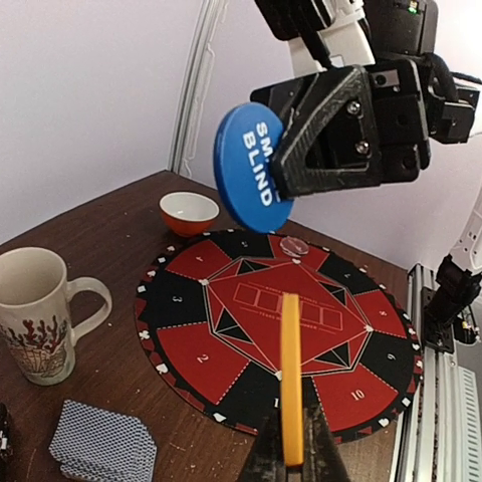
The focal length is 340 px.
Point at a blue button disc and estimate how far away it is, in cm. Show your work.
Position in the image: (249, 133)
Edge pixels: (243, 104), (259, 232)
Span in the image = sqrt((259 - 243)^2 + (232 - 104)^2) = 129 px
Actual span ≈ 4.5 cm
Depth = focal length * actual span / span in the image = 340 * 4.5 / 129 = 11.9 cm
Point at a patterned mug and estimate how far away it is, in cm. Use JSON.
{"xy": [28, 291], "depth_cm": 29.2}
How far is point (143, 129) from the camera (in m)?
0.733
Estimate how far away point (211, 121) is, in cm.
85.8
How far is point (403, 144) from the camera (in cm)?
17.2
